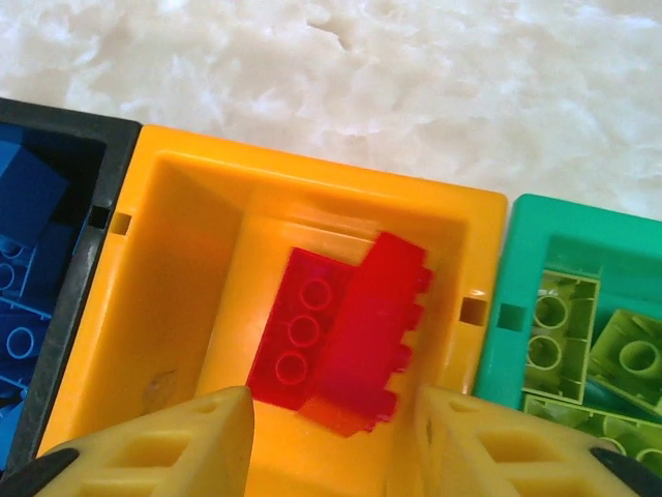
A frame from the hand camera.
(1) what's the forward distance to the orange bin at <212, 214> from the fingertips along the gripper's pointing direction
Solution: 94 mm
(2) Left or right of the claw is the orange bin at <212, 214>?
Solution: left
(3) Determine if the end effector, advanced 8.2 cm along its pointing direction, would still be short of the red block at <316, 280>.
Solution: no
